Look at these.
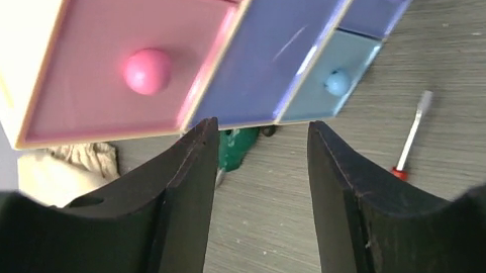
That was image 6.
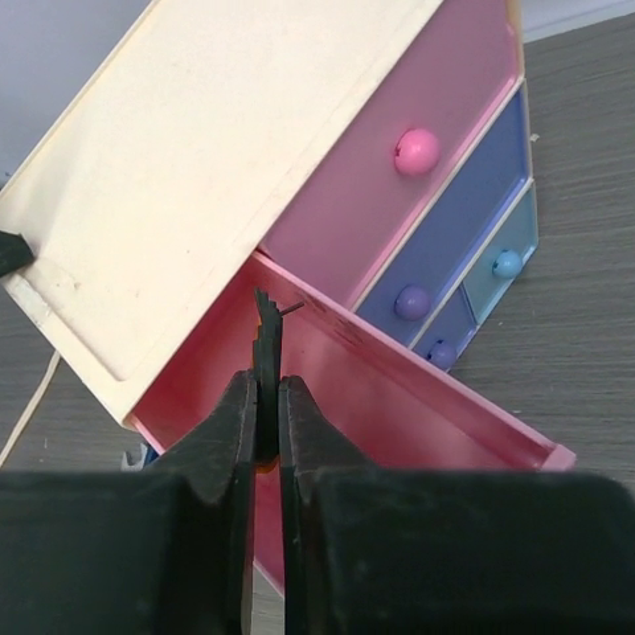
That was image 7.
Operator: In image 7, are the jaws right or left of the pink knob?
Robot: Left
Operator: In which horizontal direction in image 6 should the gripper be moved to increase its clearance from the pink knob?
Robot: Right
